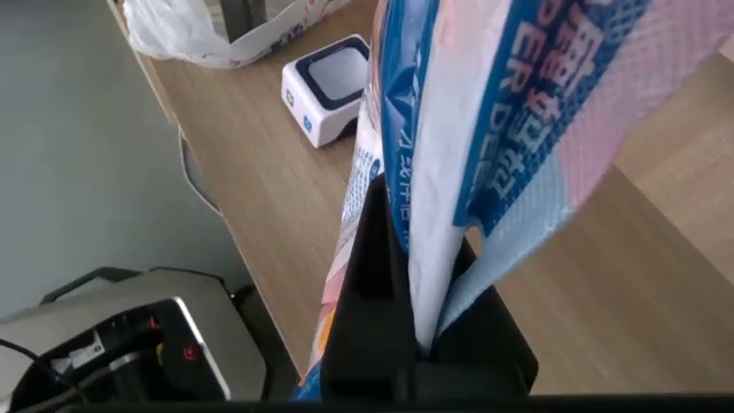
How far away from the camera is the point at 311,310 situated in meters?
0.312

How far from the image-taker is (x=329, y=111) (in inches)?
14.49

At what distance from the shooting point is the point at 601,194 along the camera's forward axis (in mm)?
416

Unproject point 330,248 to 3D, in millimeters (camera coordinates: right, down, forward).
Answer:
(-32, 40, 339)

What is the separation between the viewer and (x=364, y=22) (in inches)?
19.85

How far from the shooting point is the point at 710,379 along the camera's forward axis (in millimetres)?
306

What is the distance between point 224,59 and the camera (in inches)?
16.52

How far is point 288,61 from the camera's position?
44.0 cm

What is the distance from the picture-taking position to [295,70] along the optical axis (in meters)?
0.371

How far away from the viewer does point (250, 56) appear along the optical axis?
448mm
